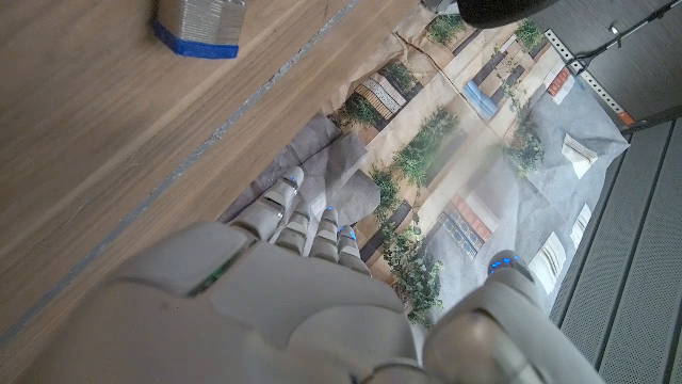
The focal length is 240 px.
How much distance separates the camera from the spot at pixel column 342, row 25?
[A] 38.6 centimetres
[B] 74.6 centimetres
A

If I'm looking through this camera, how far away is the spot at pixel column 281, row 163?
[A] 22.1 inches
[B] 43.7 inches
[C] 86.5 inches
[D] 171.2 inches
A

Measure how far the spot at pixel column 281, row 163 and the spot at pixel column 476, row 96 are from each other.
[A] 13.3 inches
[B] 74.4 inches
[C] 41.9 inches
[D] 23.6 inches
D

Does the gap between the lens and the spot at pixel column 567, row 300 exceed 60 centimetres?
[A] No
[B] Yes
B

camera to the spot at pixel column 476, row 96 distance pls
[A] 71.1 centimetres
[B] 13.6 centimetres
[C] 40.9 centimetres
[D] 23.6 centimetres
A

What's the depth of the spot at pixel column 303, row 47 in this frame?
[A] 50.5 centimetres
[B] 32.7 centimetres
B

